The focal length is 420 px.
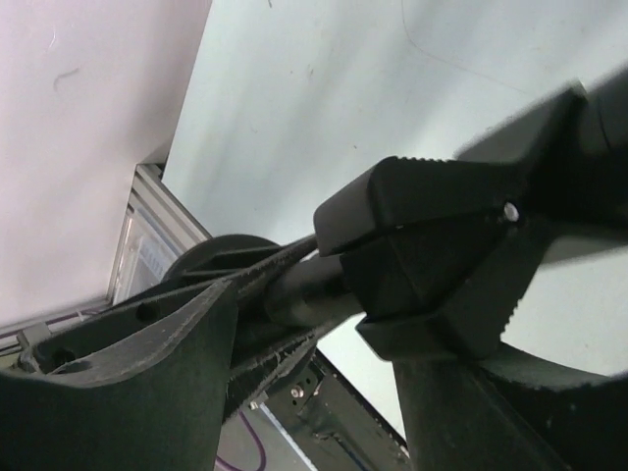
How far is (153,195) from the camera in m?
0.609

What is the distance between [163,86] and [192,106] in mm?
84

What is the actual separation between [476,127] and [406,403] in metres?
0.260

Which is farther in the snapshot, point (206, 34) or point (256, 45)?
point (206, 34)

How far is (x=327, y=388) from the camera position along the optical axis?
0.452 meters

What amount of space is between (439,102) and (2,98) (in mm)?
451

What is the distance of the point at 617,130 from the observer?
0.075 m

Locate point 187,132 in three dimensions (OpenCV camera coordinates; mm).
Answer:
(-162, -132, 540)

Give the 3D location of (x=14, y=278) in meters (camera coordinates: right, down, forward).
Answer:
(-0.432, 0.061, 0.600)

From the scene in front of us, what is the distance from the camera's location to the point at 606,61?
0.266 m

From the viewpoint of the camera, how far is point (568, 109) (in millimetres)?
84

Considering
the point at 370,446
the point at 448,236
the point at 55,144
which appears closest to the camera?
the point at 448,236

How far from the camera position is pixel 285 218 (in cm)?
45.8

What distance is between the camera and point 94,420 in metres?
0.051

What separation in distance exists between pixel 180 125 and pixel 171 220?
13.2 centimetres

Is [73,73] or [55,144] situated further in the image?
[55,144]

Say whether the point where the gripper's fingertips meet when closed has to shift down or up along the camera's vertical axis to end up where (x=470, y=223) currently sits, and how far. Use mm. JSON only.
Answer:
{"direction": "up", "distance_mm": 20}

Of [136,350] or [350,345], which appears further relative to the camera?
[350,345]

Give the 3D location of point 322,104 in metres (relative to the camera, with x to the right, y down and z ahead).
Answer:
(0.008, -0.125, 0.405)

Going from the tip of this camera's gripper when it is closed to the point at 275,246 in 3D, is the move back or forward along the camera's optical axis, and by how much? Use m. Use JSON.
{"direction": "forward", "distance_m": 0.054}

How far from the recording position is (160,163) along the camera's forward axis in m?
0.648

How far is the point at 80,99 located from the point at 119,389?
1.810ft

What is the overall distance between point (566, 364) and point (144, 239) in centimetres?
56.4

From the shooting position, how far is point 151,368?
7.1 centimetres

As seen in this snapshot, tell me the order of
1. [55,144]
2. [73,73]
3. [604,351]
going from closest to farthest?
[604,351] < [73,73] < [55,144]

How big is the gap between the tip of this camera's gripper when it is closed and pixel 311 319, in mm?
14

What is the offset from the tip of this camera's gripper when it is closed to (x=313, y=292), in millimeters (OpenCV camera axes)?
(1, 1, -11)
